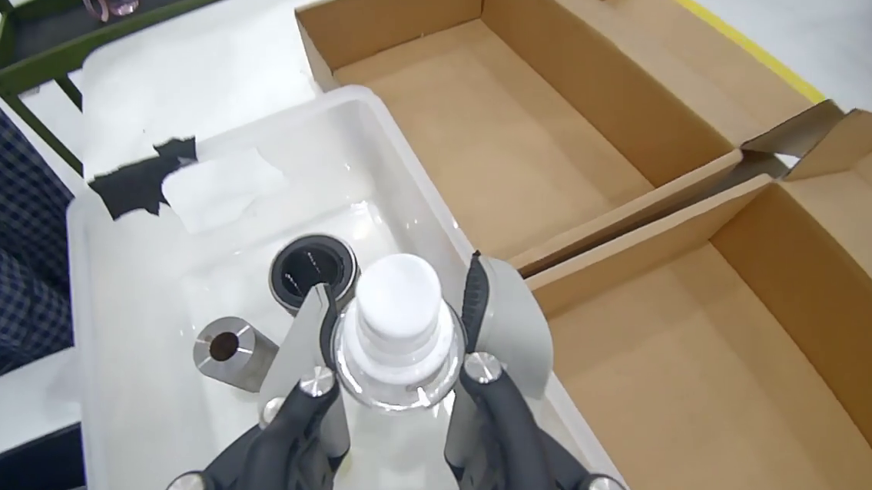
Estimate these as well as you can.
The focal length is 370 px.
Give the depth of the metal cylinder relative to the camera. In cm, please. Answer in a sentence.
I'd estimate 22.6 centimetres.
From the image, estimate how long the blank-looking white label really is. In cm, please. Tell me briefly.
Best guess, 7.4 centimetres.
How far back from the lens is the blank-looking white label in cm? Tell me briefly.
About 24.8 centimetres.
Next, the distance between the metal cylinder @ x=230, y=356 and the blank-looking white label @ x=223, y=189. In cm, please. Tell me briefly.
Looks like 11.3 centimetres.
